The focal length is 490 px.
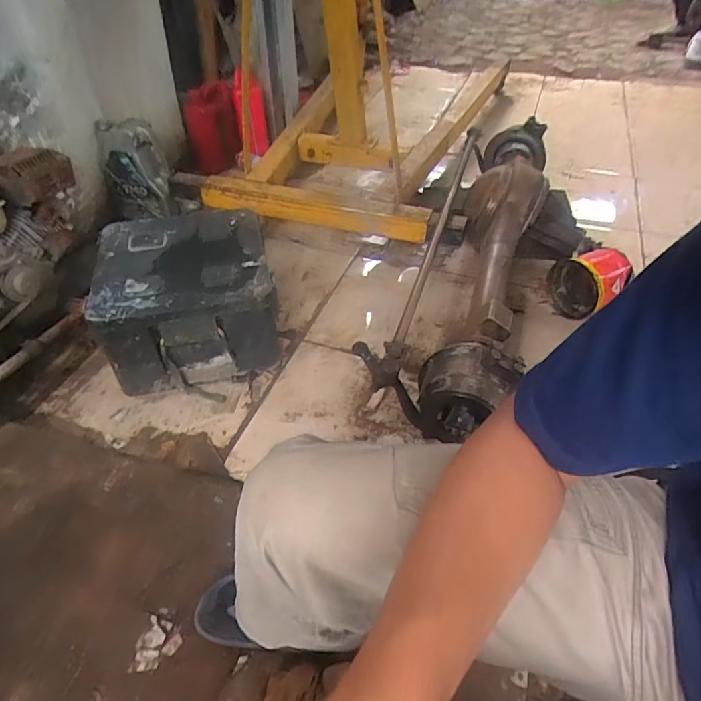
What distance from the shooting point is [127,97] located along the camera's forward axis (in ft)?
4.747

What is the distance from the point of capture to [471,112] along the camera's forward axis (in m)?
1.914

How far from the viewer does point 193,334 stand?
1.016m

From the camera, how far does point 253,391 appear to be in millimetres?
1107

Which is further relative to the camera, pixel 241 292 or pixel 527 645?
pixel 241 292

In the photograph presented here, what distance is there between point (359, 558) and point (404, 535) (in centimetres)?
3.6

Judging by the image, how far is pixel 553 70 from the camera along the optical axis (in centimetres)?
225.5

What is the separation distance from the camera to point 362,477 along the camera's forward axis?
1.163 ft

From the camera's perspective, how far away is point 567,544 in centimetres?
34.9

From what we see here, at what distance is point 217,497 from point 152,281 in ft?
1.483

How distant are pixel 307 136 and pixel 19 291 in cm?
96.1

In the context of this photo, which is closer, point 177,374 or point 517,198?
point 177,374

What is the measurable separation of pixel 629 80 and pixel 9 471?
8.770ft

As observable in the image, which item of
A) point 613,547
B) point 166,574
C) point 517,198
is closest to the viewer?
point 613,547

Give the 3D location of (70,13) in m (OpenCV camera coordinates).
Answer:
(-0.676, -0.815, 1.182)

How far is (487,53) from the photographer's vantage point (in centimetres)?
229.9

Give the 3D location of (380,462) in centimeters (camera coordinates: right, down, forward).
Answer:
(2.3, 8.4, 36.6)

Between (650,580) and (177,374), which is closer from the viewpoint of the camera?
(650,580)

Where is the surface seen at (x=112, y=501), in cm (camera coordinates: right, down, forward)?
(-42.8, 27.2, 88.2)

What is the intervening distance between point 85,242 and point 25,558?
958 millimetres

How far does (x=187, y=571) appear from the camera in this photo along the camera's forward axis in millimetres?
803

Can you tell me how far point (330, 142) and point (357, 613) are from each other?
4.797 ft

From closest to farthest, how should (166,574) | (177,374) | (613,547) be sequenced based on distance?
(613,547) → (166,574) → (177,374)
